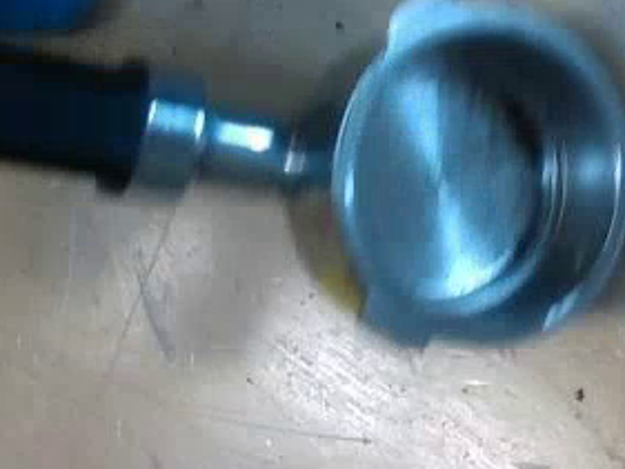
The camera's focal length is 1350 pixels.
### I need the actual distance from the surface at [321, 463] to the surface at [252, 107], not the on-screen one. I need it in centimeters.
8.2 cm

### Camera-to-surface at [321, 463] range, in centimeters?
30.0 cm

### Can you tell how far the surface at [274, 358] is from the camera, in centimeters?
30.6 cm

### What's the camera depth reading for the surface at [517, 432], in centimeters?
28.1 cm

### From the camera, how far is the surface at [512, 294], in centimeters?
26.8 cm

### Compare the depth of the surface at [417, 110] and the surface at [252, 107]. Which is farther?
the surface at [252, 107]

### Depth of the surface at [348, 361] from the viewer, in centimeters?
29.9 cm

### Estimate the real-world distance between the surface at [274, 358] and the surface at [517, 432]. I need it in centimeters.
5.8 cm

